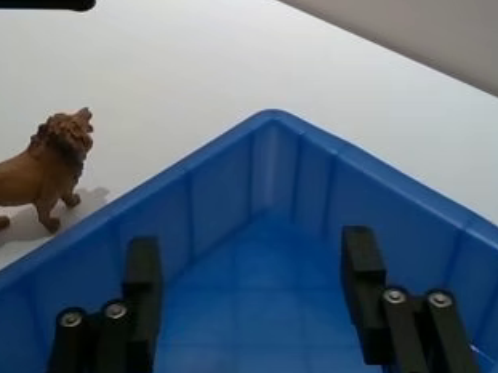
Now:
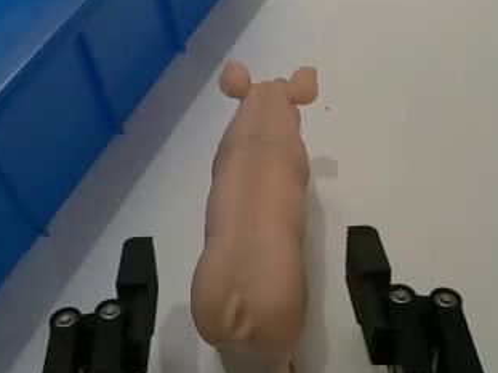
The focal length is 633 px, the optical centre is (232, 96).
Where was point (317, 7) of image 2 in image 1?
out of view
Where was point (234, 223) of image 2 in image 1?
out of view
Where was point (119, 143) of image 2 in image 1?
out of view
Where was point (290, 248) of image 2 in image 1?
out of view
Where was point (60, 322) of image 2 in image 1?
on the gripper
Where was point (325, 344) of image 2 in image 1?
out of view
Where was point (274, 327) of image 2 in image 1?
out of view
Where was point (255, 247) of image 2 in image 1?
out of view
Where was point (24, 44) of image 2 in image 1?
out of view
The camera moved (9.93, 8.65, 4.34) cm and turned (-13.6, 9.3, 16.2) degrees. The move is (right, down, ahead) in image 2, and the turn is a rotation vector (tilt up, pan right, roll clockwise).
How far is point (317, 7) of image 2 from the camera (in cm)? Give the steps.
Match in image 1: out of view, so can't triangulate
Depth by eye ≈ 28.4 cm
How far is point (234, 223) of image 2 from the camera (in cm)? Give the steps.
Match in image 1: out of view, so can't triangulate
Depth by eye ≈ 16.1 cm
